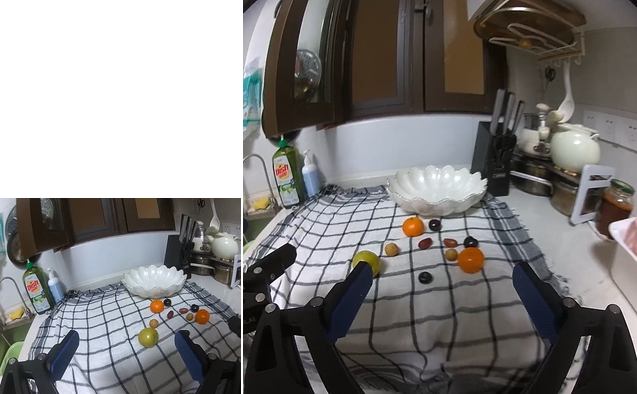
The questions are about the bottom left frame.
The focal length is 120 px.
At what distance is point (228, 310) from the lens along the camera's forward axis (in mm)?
295

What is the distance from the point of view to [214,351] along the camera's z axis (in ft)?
0.658

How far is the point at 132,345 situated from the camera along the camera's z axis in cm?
28.6

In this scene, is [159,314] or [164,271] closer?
[159,314]

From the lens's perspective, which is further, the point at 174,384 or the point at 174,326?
the point at 174,326

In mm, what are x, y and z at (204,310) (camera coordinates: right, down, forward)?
(244, 43, 292)

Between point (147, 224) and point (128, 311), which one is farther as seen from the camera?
point (147, 224)

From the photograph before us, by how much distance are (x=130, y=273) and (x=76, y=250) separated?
301 mm

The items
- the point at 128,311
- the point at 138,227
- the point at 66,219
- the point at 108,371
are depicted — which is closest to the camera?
the point at 108,371

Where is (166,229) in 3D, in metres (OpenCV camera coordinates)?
(0.306, -0.450, 0.688)

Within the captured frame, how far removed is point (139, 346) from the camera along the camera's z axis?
0.278m

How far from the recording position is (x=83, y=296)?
58.0 centimetres

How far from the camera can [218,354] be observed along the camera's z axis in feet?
0.616

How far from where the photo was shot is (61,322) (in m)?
0.423

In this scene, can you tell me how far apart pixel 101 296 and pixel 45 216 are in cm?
48.4

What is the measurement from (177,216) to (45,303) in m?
0.932

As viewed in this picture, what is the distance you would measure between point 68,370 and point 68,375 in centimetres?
1.6

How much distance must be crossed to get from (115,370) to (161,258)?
665 millimetres

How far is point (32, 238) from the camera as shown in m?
0.246

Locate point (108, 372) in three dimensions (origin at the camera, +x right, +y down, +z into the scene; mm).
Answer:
(-28, 166, 228)

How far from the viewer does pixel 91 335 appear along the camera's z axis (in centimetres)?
34.5

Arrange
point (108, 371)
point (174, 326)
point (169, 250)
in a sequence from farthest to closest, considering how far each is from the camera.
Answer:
point (169, 250), point (174, 326), point (108, 371)
